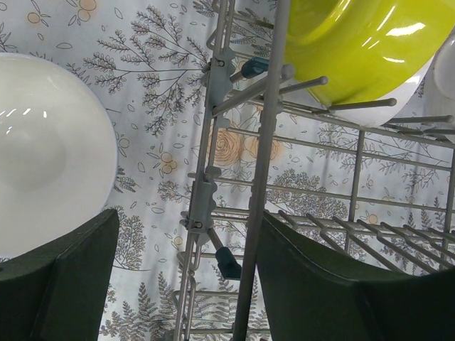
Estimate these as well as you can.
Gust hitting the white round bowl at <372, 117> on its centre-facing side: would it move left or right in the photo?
Right
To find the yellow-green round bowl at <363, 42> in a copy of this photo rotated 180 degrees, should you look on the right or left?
Left
